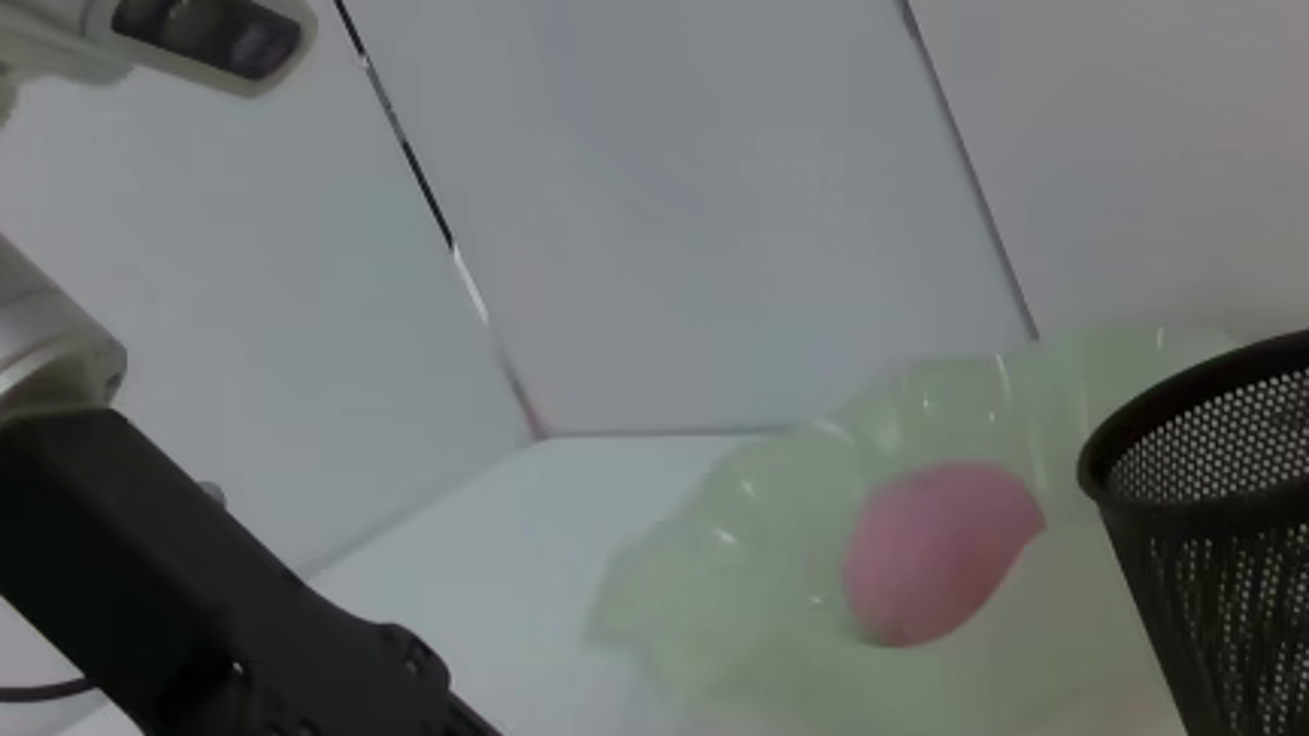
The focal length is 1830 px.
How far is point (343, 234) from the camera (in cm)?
96.4
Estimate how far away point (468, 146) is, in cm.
93.8
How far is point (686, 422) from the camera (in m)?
0.908
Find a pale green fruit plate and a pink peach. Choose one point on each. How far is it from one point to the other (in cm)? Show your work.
Pale green fruit plate: at (759, 598), depth ≈ 59.8 cm
Pink peach: at (937, 546), depth ≈ 55.0 cm
Difference in the image plane ≈ 5.8 cm
Depth difference = 59.8 - 55.0 = 4.8 cm
Distance = √(difference in the image plane² + depth difference²) = √(5.8² + 4.8²) = 7.5 cm
